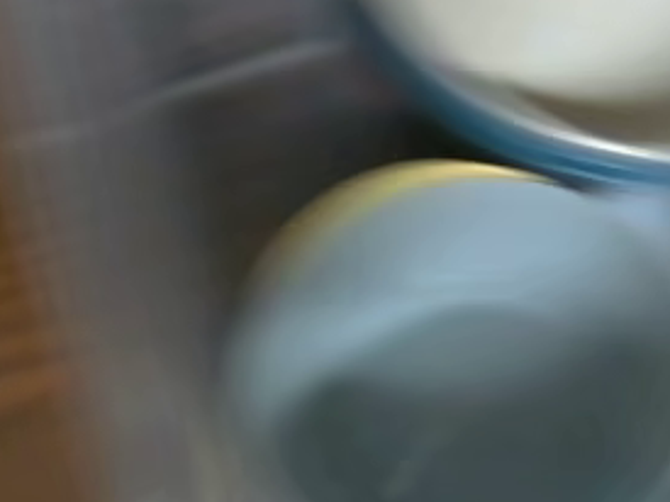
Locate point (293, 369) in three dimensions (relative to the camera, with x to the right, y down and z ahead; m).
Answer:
(-0.013, 0.036, 0.238)

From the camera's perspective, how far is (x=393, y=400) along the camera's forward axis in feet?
0.817

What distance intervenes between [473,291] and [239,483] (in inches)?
4.27

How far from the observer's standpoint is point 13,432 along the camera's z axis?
0.928ft

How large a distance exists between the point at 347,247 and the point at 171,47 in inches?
5.22

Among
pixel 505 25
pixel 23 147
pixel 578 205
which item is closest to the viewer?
pixel 578 205

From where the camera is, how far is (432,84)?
8.56 inches

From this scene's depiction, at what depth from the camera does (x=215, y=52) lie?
0.312 m

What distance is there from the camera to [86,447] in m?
0.281

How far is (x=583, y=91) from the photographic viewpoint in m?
0.277

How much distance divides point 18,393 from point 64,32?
0.475 feet

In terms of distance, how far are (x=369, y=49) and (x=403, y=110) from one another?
0.028 metres

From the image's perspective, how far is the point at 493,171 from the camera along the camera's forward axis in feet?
0.723

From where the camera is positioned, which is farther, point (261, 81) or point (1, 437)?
point (261, 81)

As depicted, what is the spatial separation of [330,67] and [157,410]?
0.146 metres

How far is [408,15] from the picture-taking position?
0.212 metres

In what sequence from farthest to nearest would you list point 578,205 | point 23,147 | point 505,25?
1. point 23,147
2. point 505,25
3. point 578,205

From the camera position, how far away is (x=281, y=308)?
233mm

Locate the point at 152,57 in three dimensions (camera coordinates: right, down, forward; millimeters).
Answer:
(-73, -77, 313)

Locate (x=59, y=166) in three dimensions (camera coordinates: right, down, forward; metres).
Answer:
(-0.108, -0.033, 0.304)

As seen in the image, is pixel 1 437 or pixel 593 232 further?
pixel 1 437

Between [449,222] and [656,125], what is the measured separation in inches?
3.03

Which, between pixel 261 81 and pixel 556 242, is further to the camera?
pixel 261 81
